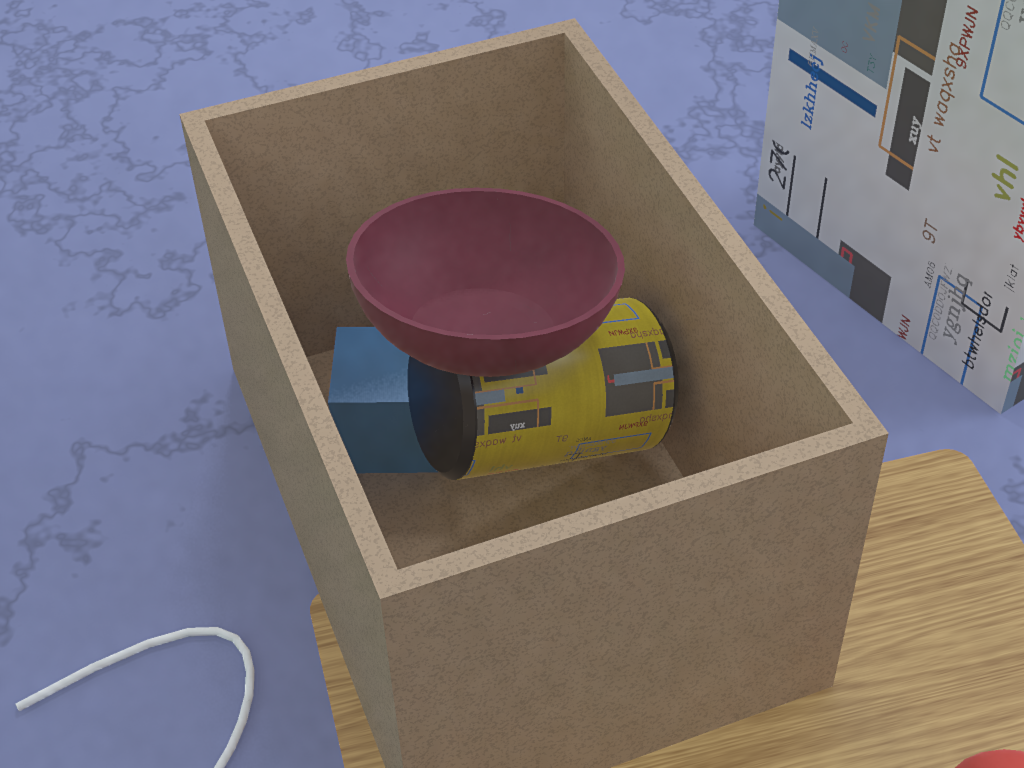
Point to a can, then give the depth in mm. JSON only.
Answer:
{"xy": [552, 403], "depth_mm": 716}

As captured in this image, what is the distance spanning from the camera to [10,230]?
3.127 ft

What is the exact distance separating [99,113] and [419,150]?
324 mm

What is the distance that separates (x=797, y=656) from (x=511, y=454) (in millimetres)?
153

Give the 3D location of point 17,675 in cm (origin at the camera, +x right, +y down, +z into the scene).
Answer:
(-22.7, 13.4, 73.5)

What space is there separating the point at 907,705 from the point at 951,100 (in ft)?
0.930

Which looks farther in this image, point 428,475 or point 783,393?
point 428,475

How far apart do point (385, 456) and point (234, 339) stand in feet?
0.318

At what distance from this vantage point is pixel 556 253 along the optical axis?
72.9 centimetres

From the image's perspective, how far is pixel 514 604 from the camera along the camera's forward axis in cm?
58.2

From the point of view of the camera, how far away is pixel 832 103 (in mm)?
832

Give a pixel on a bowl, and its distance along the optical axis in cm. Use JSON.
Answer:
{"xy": [484, 278], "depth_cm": 73.5}

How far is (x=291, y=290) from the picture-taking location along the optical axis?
0.832 metres

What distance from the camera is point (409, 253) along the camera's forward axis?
2.380 feet

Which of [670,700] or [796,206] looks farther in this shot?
[796,206]

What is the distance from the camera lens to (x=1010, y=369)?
2.659 ft

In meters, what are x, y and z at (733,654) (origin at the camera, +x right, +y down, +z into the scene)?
(0.092, 0.113, 0.667)

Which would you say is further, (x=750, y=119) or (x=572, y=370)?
(x=750, y=119)

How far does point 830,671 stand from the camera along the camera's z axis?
2.329 ft
